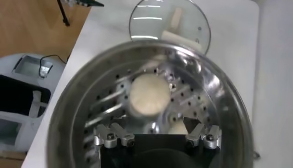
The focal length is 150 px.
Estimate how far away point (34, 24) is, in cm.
118.9
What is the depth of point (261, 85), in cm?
48.2
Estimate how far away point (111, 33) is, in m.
0.481
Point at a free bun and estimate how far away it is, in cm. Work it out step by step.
Position in the image: (149, 94)
Opposite edges: (150, 74), (150, 115)
Size in pixels = 115 - 74 = 41 px
True size ~ 7.5 cm
Distance = focal length * true size / size in pixels = 150 * 7.5 / 41 = 27.4 cm
